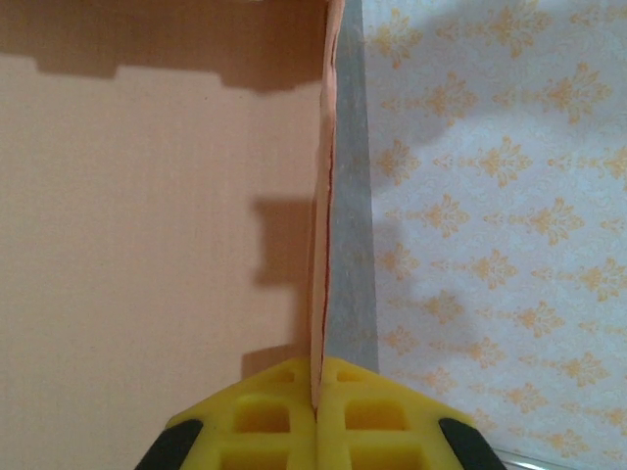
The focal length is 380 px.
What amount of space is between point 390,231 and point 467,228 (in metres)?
0.10

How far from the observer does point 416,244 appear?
524mm

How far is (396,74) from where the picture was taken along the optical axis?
443mm

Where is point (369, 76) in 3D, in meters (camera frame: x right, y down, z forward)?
(0.062, -0.184, 0.453)

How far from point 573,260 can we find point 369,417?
490 mm

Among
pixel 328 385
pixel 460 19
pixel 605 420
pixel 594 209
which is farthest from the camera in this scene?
pixel 605 420

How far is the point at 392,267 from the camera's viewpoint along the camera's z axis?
1.815ft

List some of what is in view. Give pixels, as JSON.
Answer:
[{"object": "box", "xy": [146, 244]}]

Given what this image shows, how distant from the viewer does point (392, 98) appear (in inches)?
17.91

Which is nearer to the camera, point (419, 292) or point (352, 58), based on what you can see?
point (352, 58)

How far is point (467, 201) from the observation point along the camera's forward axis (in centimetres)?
47.6

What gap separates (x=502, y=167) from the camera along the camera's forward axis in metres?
0.45

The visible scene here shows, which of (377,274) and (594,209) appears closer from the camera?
(594,209)

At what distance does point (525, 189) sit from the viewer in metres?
0.45

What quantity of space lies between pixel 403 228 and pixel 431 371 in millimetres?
251

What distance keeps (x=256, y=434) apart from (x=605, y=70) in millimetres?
471

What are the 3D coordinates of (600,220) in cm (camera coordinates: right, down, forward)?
(32.2, -1.3, 43.2)

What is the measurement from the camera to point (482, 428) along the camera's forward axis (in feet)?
2.03
